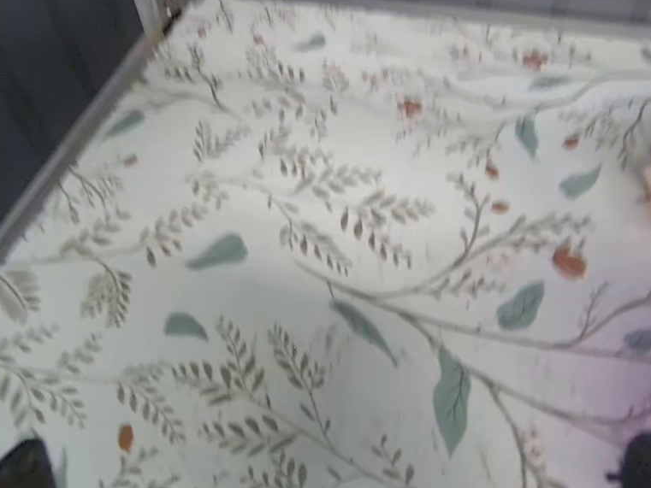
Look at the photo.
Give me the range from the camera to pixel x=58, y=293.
roughly 29.6 centimeters
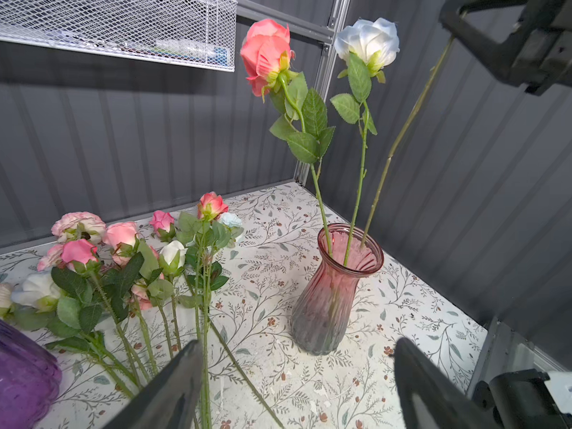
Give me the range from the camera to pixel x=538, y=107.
roughly 44.1 centimeters
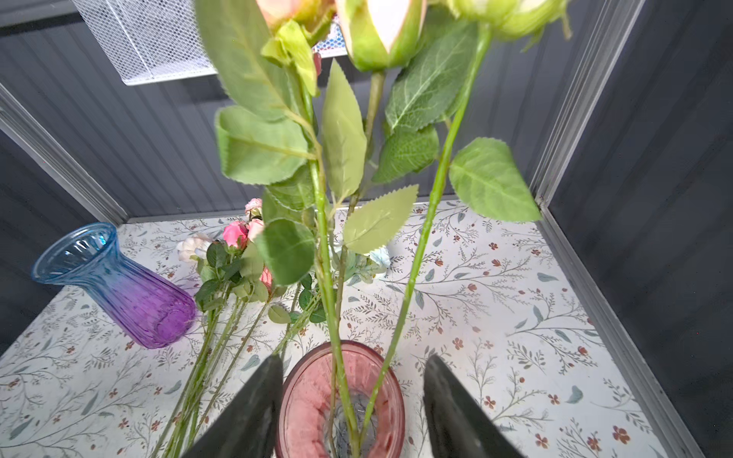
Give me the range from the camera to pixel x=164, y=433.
roughly 38.6 centimeters
